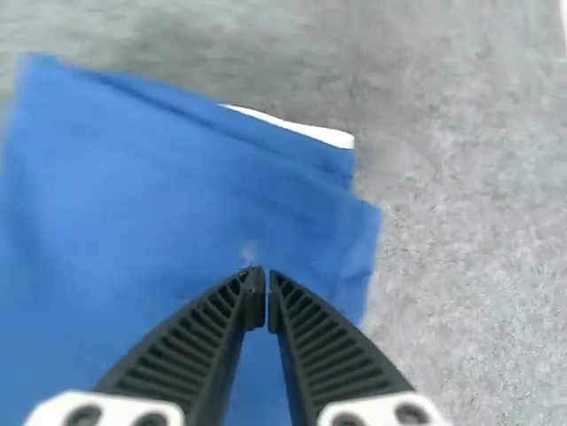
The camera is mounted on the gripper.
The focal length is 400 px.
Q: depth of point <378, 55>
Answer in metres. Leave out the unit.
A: 0.259
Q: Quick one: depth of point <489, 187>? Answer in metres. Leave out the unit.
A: 0.286
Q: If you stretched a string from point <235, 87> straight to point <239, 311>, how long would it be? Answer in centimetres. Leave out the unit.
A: 16.3
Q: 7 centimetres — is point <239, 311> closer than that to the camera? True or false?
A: false
